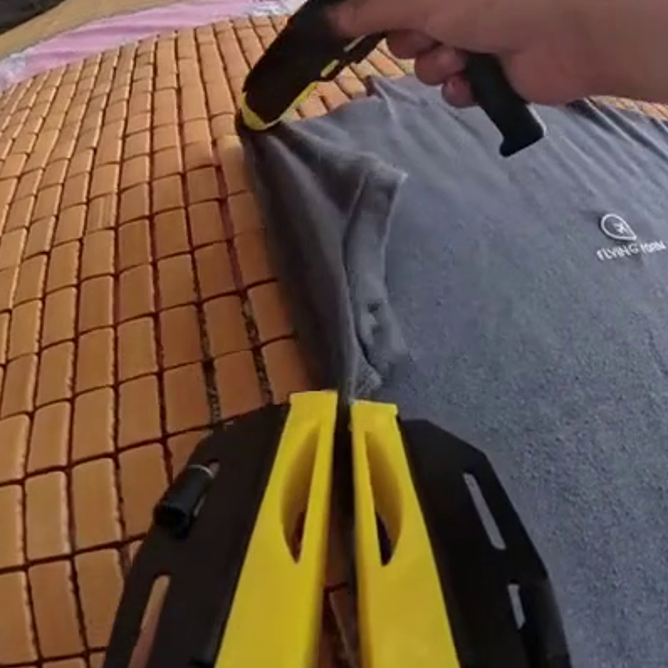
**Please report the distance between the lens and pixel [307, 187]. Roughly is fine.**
around 26 cm

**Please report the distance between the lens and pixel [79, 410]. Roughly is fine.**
around 21 cm

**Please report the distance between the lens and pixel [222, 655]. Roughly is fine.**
around 6 cm

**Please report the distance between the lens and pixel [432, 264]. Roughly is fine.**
around 25 cm

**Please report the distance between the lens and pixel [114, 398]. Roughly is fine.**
around 21 cm

